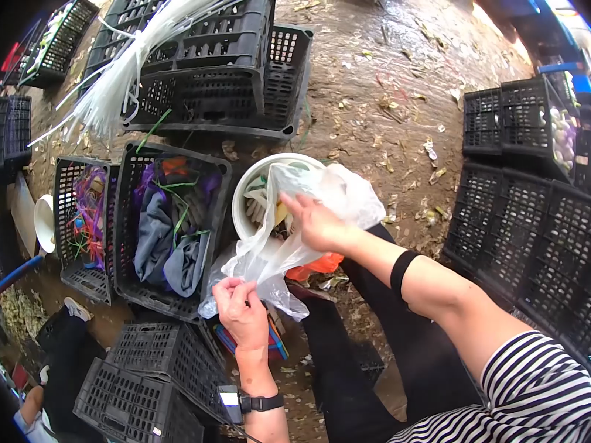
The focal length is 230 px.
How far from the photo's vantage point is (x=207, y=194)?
559mm

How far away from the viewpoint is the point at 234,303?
0.330 m

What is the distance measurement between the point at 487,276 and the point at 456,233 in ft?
0.820

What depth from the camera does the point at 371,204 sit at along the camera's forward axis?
15.39 inches

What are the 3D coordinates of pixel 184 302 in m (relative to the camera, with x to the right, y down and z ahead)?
(-0.334, 0.238, 0.592)

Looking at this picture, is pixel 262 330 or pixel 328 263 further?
pixel 328 263

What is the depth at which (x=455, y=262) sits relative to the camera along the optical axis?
792 mm

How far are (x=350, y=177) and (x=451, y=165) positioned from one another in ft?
2.232

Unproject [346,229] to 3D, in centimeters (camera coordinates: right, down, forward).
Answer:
(8.2, 1.2, 35.9)

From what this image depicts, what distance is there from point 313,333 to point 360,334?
0.561m

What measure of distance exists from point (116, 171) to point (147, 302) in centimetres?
37.0

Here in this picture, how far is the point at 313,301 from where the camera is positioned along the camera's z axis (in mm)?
822

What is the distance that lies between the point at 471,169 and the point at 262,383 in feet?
3.253

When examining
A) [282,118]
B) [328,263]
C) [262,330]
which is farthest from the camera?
[282,118]

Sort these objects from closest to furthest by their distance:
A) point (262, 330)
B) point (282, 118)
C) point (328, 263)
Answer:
point (262, 330)
point (328, 263)
point (282, 118)

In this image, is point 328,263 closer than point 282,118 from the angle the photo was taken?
Yes

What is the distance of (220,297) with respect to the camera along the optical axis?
337mm

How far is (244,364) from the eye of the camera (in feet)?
1.014

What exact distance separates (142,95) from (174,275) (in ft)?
1.414

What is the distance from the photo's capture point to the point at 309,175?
45.6 cm

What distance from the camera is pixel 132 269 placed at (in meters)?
0.574

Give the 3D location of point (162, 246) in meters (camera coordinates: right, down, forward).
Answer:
(-0.357, 0.062, 0.532)
